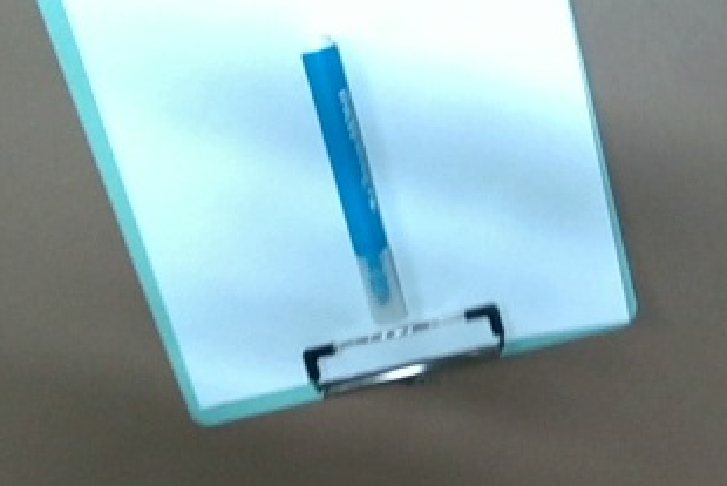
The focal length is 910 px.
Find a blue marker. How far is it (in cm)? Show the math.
Location: (324, 64)
Edge pixels: (317, 42), (391, 321)
Apparent span = √((391 - 317)² + (321 - 42)²) = 289 px
True span ≈ 13.2 cm
Distance = focal length · true span / apparent span = 910 · 13.2 / 289 = 41.6 cm
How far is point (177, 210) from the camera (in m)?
0.418
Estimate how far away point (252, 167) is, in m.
0.411
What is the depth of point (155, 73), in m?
0.401
